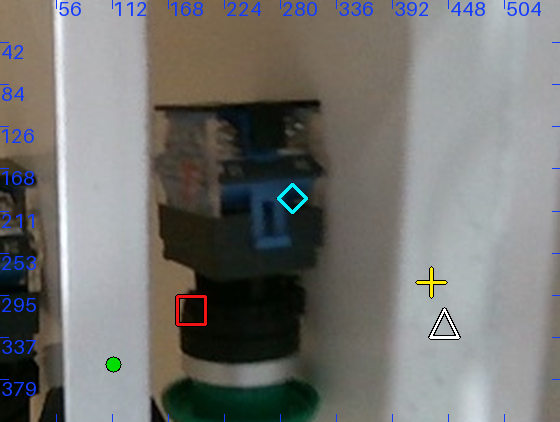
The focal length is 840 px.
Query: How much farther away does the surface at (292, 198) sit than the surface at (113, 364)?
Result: 7.5 cm
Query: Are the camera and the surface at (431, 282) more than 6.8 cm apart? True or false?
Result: true
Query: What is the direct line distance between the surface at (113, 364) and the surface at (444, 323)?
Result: 6.6 cm
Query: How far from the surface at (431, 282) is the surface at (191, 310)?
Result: 6.5 cm
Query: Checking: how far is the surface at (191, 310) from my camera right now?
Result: 20.1 cm
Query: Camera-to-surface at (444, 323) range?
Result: 15.8 cm
